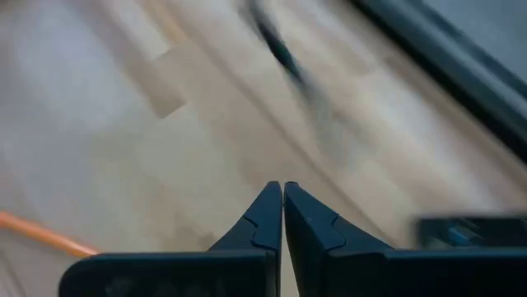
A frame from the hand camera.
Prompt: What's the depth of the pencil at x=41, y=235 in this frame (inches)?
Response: 7.7 in

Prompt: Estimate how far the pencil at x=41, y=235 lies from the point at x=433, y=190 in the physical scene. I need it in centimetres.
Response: 29.8 cm

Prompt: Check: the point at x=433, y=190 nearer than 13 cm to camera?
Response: no

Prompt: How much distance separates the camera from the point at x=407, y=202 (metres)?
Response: 0.208 m

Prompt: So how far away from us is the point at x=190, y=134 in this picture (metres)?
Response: 0.222 m

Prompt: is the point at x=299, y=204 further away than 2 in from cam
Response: yes

